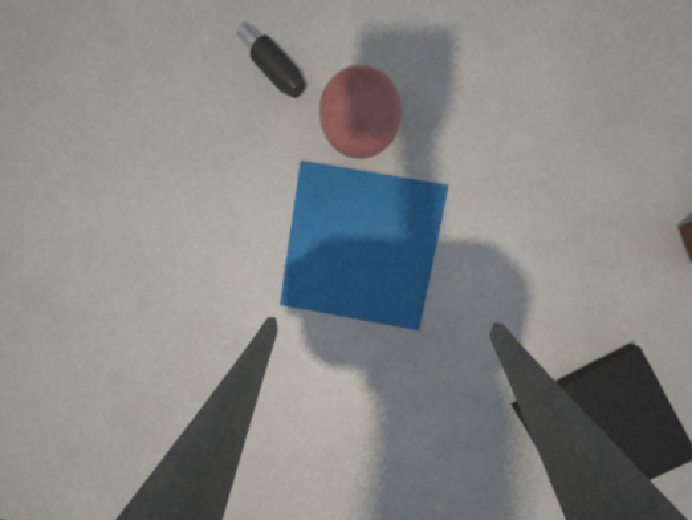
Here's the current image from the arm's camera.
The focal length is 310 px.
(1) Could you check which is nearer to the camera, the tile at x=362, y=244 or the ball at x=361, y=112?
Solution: ball
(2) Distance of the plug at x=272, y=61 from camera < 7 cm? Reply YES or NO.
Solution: NO
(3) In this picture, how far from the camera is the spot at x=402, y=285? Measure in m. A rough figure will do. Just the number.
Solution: 0.17
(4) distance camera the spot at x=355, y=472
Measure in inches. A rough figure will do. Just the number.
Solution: 7
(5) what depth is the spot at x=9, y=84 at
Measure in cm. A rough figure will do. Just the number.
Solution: 19
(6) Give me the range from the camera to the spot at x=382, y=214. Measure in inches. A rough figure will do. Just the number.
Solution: 7
